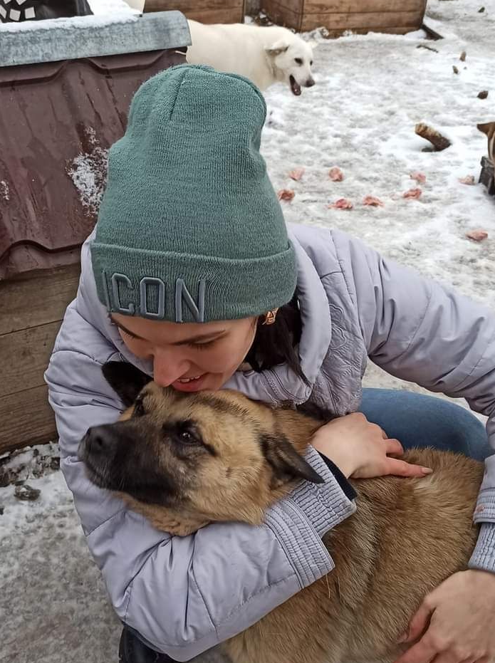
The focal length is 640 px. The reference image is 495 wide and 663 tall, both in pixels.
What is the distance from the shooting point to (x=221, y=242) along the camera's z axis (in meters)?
1.18

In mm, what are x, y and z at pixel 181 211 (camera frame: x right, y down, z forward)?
(-120, -216, 1148)

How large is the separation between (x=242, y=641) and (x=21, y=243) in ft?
5.17

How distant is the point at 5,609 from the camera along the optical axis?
7.66 feet

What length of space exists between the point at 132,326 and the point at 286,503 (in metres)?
0.59

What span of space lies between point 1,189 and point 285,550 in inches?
66.6

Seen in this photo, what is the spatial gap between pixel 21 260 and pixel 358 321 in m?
1.35

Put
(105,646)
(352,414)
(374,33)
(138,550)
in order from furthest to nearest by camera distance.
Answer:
(374,33) > (105,646) > (352,414) > (138,550)

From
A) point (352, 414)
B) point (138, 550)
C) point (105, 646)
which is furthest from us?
point (105, 646)

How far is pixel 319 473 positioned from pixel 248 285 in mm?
534

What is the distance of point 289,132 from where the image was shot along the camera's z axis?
259 inches

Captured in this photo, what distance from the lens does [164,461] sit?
4.89ft

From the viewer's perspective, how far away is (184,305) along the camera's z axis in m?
1.20

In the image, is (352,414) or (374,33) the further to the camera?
(374,33)

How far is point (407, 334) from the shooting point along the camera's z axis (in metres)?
1.74

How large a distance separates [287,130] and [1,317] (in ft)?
15.6

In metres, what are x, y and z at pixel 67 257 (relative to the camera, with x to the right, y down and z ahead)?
(-0.71, -0.29, 2.47)

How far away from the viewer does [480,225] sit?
528 cm

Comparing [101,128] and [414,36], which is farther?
[414,36]

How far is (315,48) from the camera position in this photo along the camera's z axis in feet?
28.8

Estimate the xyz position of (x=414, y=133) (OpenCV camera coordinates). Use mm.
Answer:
(1688, -2010, 6669)

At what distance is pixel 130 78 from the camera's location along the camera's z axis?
8.82 ft
